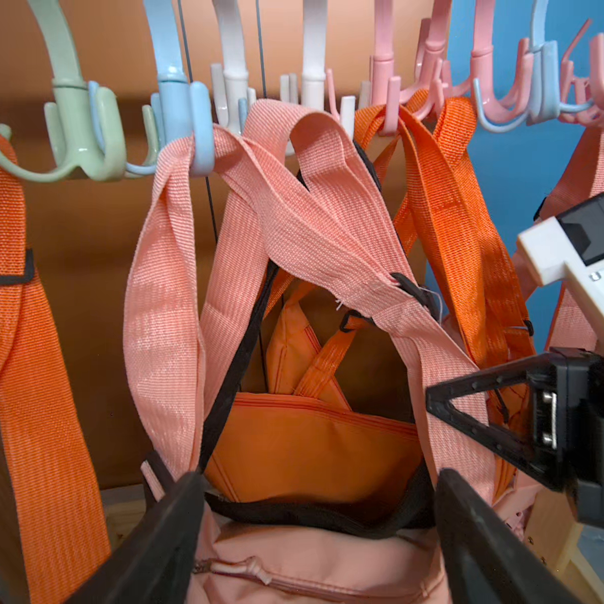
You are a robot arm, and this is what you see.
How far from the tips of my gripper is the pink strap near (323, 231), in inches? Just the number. 5
